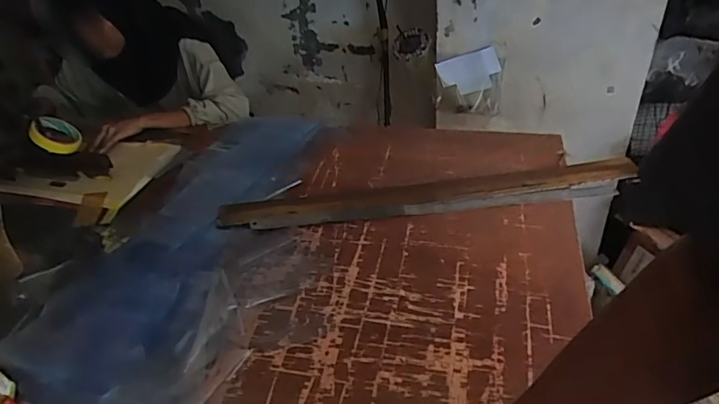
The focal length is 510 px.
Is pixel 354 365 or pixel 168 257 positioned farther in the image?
pixel 168 257

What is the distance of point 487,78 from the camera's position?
117.4 cm

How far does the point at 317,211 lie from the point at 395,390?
1.190ft

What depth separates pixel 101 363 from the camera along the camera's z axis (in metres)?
0.66

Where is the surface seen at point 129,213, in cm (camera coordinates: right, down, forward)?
(-41.3, 2.0, 91.9)

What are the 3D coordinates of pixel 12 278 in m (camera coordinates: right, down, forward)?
(-0.541, 0.119, 0.800)

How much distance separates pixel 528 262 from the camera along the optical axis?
29.95 inches

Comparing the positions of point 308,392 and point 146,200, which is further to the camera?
point 146,200

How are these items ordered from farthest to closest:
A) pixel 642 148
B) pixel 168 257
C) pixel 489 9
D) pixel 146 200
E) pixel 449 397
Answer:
1. pixel 642 148
2. pixel 489 9
3. pixel 146 200
4. pixel 168 257
5. pixel 449 397

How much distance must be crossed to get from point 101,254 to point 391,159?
547 millimetres

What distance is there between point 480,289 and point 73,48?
3.907ft

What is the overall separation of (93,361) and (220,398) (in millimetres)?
179

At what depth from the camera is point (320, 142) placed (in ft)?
3.39

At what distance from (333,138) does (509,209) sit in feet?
1.26

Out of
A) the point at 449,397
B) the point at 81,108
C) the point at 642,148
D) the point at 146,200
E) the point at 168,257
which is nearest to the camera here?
the point at 449,397

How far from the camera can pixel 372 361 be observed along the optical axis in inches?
25.60

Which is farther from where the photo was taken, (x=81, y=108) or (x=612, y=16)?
(x=81, y=108)

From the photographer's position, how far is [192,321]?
706 mm

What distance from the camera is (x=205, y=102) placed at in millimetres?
1268

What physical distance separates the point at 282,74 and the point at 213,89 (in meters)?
0.40

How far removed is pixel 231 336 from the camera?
69.1 cm

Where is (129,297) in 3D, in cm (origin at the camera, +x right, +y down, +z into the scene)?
(-33.8, 14.0, 75.5)

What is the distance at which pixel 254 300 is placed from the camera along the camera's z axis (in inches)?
29.24
